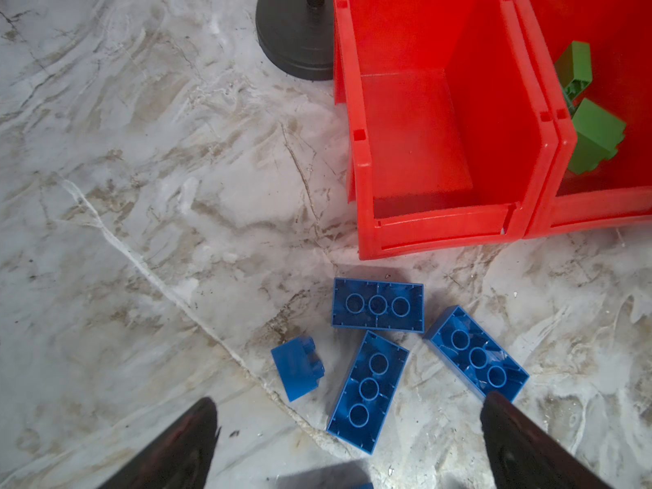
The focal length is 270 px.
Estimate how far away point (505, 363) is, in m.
0.188
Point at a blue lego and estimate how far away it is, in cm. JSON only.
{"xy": [473, 355], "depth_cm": 19.3}
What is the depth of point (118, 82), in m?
0.244
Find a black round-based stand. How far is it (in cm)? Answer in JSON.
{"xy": [294, 24], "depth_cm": 24.7}
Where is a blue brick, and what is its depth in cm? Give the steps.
Location: (384, 306)
Opposite edges: (333, 302), (423, 309)
Size in the image = √((423 − 333)² + (309 − 302)²) = 90 px
True size ≈ 6.4 cm
Distance from the camera = focal length × true size / size in the image = 270 × 6.4 / 90 = 19.2 cm
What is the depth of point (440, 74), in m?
0.261
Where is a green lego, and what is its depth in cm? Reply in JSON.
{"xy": [598, 128], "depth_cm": 21.5}
